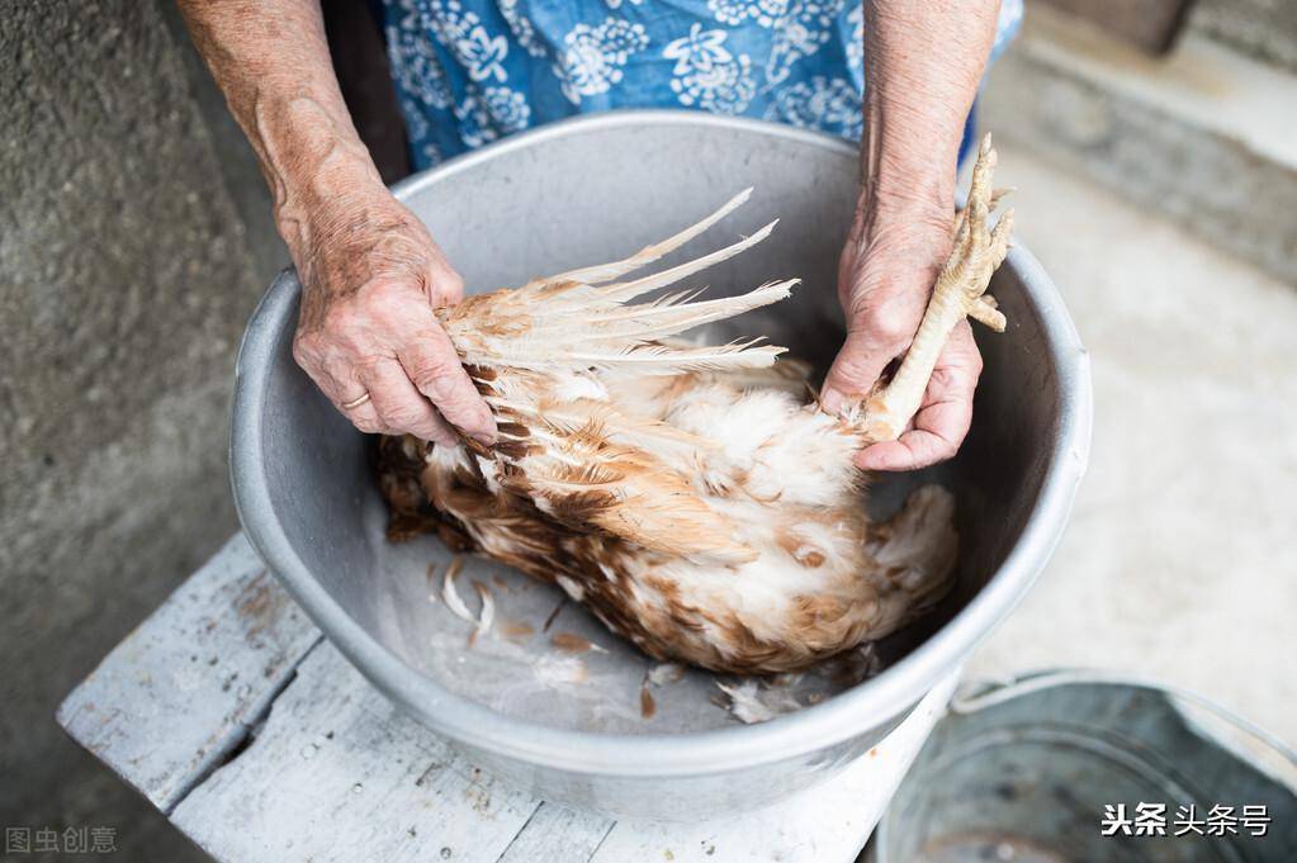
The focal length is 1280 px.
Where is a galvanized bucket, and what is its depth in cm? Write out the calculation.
Position in the image: (536, 676)
Opposite edges: (277, 565), (1087, 364)
Size in the image = √((1087 - 277)² + (565 - 364)²) = 835 px
Physical size ≈ 52.1 cm
Distance from the camera = focal length × physical size / size in the image = 1280 × 52.1 / 835 = 79.9 cm
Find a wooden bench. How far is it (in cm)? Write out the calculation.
Position in the image: (377, 767)
Opposite edges: (71, 696), (856, 852)
Size in the image = √((856 - 71)² + (852 - 696)²) = 800 px
Physical size ≈ 48.2 cm
Distance from the camera = focal length × physical size / size in the image = 1280 × 48.2 / 800 = 77.1 cm
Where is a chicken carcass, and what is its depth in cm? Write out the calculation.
Position in the image: (691, 459)
Opposite edges: (380, 444), (951, 501)
Size in the image = √((951 - 380)² + (501 - 444)²) = 574 px
Physical size ≈ 34.6 cm
Distance from the camera = focal length × physical size / size in the image = 1280 × 34.6 / 574 = 77.2 cm
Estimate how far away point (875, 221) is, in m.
0.77
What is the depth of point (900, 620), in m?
0.81
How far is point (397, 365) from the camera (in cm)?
71.2
